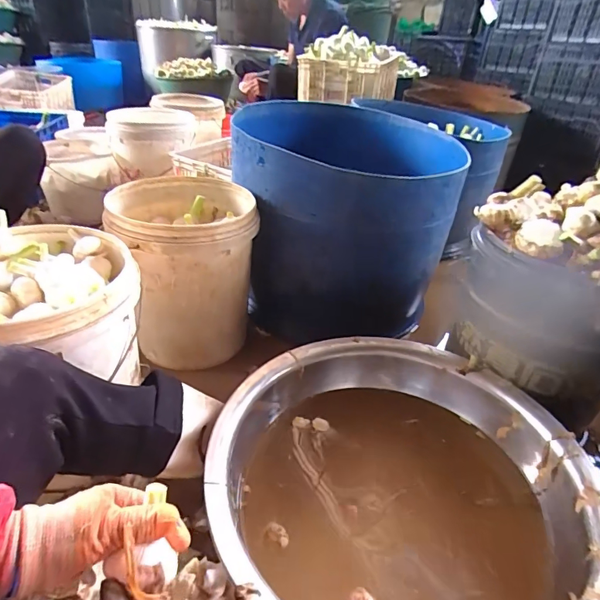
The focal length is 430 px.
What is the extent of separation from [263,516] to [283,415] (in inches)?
7.77

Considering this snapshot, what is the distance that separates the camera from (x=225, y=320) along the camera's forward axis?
105.2cm

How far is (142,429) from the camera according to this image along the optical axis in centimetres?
60.0

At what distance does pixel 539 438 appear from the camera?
718 mm

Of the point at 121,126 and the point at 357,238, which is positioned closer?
the point at 357,238

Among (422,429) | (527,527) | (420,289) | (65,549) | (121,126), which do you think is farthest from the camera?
(121,126)

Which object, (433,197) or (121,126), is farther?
(121,126)

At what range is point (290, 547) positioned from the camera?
2.029 ft

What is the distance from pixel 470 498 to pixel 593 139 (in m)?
2.14

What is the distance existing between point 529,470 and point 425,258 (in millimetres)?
538

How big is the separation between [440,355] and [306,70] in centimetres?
156.1

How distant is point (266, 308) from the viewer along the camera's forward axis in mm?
1221

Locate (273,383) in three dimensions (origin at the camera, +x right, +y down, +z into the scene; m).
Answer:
(-0.047, 0.152, 0.787)

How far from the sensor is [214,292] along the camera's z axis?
0.96 metres

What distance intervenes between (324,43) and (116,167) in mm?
1047

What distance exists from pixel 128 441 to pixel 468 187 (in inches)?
57.39

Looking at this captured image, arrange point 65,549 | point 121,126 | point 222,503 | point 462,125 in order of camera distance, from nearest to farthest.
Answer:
1. point 65,549
2. point 222,503
3. point 121,126
4. point 462,125

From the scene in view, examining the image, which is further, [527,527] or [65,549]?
[527,527]

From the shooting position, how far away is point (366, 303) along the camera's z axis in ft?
3.78

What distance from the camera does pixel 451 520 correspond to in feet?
2.21

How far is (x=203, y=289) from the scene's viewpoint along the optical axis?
936 millimetres

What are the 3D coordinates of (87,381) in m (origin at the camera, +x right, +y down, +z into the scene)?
(-0.283, 0.108, 0.575)

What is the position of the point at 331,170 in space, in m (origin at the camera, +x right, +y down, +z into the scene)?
(0.067, -0.271, 0.904)
